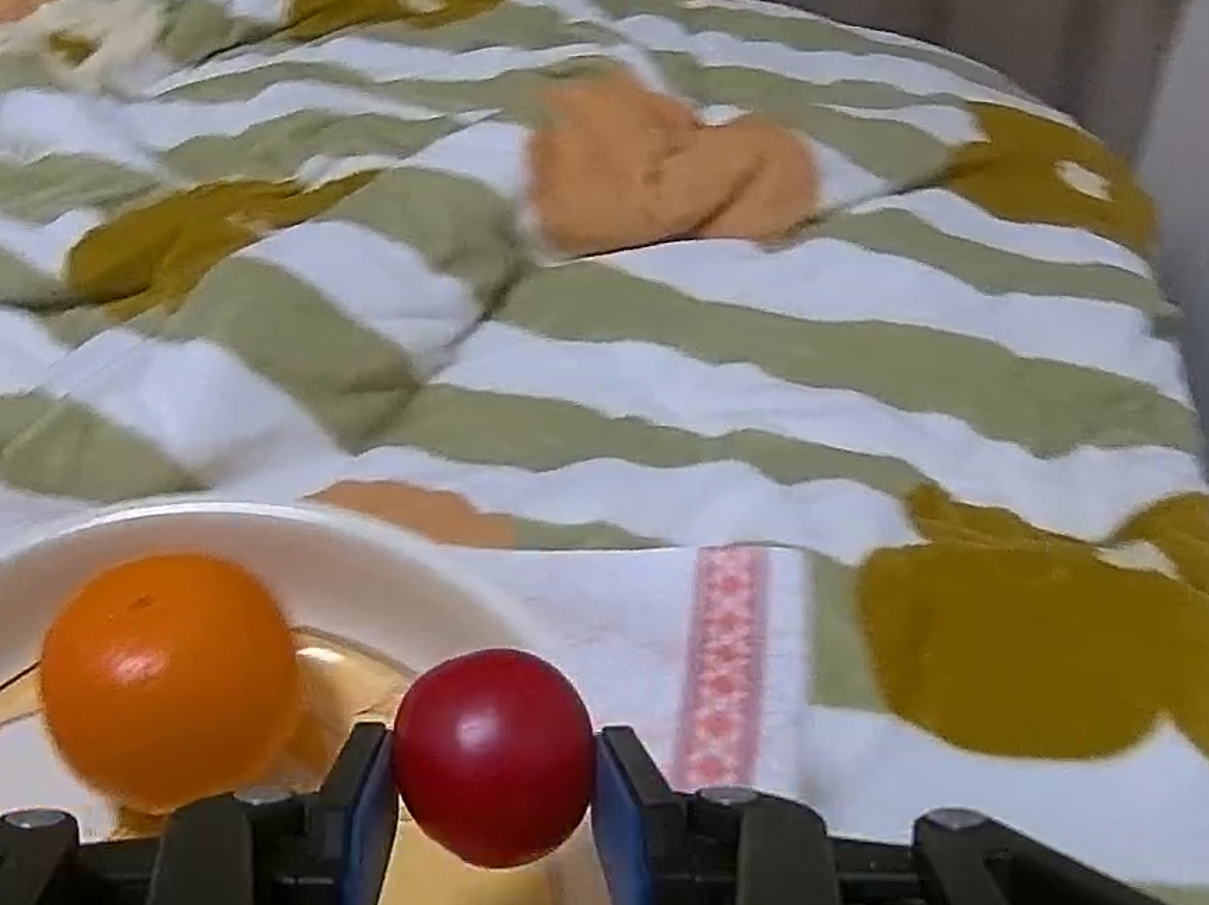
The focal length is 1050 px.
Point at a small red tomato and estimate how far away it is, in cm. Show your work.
Position in the image: (491, 738)
Edges: (494, 650), (494, 866)
Size in pixels = 866 - 650 = 216 px
True size ≈ 3.0 cm
Distance = focal length × true size / size in pixels = 1050 × 3.0 / 216 = 14.6 cm
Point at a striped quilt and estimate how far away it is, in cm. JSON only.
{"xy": [266, 201], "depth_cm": 69.8}
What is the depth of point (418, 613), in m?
0.240
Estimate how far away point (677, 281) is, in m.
0.674
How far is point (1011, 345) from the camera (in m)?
0.603
